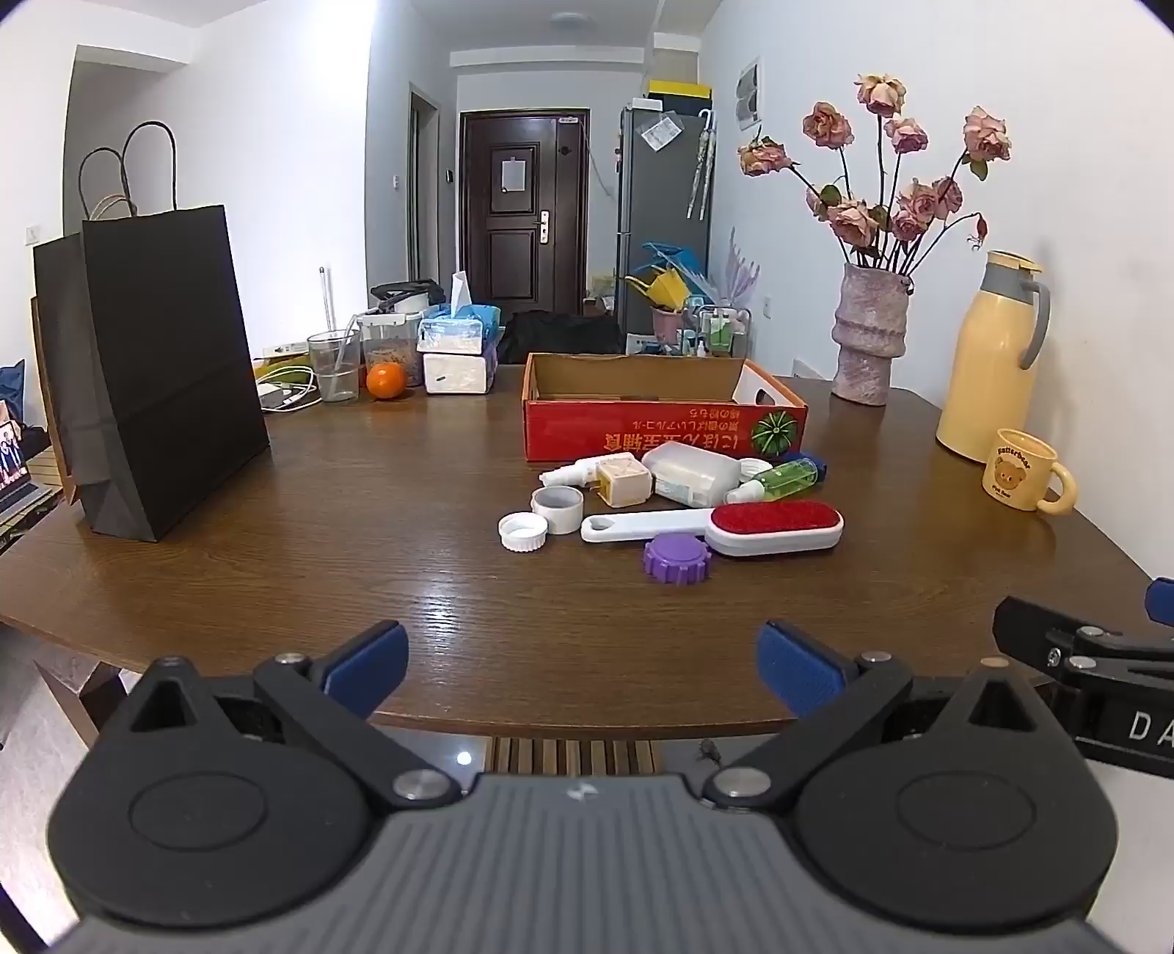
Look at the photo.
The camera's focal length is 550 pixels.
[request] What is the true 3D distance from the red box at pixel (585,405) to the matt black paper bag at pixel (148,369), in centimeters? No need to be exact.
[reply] 47 centimeters
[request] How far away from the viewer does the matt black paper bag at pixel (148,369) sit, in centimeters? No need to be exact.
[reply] 41 centimeters
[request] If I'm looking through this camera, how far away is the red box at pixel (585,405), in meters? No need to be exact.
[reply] 0.58 meters
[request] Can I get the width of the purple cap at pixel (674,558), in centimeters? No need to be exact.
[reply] 5 centimeters
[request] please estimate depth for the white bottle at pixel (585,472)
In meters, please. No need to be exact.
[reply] 0.54 meters
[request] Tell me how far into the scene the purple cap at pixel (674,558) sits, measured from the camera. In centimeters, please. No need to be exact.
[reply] 42 centimeters
